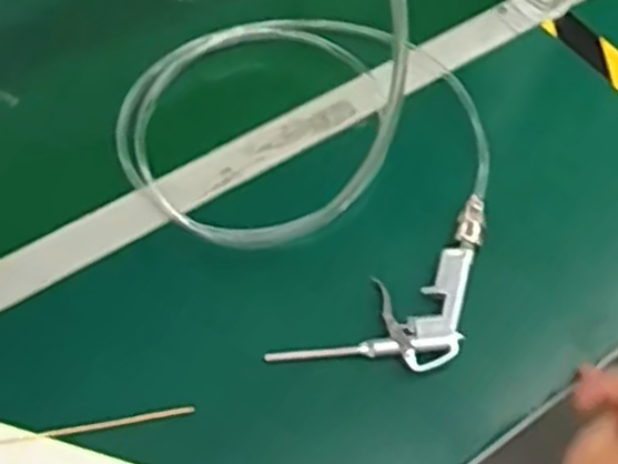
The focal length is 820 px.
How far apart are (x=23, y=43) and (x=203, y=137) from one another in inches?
9.82

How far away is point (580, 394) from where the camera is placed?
0.59 m

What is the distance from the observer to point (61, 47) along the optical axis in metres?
0.90

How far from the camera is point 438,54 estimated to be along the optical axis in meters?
0.83

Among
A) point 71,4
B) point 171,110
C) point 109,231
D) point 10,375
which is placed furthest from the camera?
point 71,4

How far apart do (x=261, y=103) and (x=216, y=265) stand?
0.21m

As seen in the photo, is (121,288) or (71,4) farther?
(71,4)

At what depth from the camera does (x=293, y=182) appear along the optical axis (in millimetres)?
724

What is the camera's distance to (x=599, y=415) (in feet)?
1.88

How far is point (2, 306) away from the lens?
25.49 inches

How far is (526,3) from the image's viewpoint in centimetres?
84.9

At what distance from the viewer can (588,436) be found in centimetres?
56.9

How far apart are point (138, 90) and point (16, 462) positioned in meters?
0.36

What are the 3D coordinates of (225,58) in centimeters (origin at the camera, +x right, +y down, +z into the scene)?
(-7.9, -16.5, 78.4)

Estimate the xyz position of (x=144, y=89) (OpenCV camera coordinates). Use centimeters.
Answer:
(-15.4, -13.3, 77.5)

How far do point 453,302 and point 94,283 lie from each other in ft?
0.95

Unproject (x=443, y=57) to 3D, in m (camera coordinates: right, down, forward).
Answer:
(0.137, -0.178, 0.831)

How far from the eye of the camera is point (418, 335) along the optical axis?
2.067ft

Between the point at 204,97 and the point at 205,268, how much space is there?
201 mm

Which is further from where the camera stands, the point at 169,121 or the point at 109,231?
the point at 169,121

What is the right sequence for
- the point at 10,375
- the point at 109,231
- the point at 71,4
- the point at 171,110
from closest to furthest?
the point at 10,375 → the point at 109,231 → the point at 171,110 → the point at 71,4

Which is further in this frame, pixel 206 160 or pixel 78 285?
pixel 206 160

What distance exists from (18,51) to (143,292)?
389 millimetres
